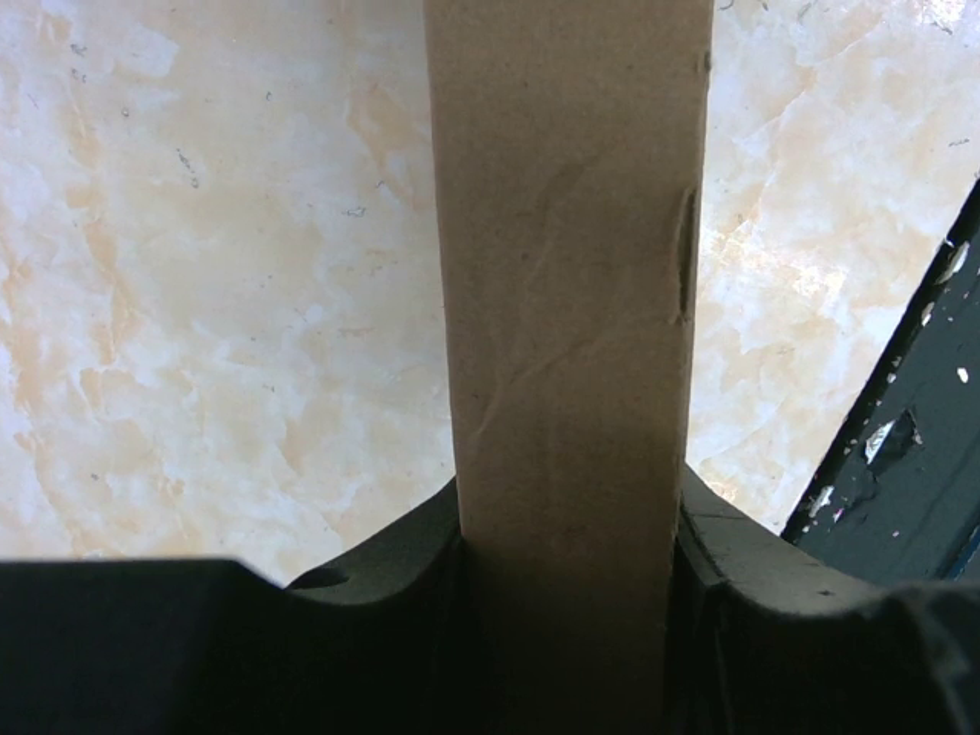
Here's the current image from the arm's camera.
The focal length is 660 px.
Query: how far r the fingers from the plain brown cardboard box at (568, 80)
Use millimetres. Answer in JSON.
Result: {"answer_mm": 94}
